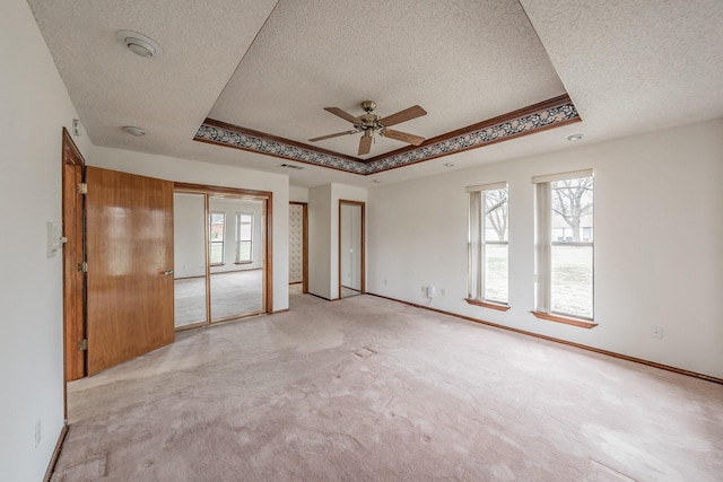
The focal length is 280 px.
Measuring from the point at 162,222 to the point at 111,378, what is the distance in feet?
5.53

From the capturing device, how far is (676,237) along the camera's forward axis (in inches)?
110

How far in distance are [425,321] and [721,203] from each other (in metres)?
3.35

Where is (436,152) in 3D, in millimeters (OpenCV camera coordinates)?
(1038, -1218, 3887)

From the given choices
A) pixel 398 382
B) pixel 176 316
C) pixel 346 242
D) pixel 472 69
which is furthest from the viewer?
pixel 346 242

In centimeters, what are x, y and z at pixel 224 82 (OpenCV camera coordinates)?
(-99, -114, 203)

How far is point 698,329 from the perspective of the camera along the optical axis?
2.70m

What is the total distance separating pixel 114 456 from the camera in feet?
5.67

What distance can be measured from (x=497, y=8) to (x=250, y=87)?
1.93 meters

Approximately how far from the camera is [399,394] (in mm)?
2400

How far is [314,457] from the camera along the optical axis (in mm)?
1725

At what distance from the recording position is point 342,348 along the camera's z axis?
11.0 ft

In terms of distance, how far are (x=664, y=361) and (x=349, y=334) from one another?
338 cm

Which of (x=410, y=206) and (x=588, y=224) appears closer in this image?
(x=588, y=224)

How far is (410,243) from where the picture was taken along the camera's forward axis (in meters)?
5.39

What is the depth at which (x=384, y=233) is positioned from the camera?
19.5 ft

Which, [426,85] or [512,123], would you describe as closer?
[426,85]

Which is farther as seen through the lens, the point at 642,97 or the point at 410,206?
the point at 410,206

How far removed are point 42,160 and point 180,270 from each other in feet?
12.8

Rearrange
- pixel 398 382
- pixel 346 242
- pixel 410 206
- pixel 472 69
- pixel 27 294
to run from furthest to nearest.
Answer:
pixel 346 242 > pixel 410 206 > pixel 398 382 > pixel 472 69 > pixel 27 294

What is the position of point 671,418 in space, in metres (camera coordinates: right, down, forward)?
(2.31, 1.32, 2.09)

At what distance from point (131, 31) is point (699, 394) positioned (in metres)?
4.84

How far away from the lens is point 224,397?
235 cm
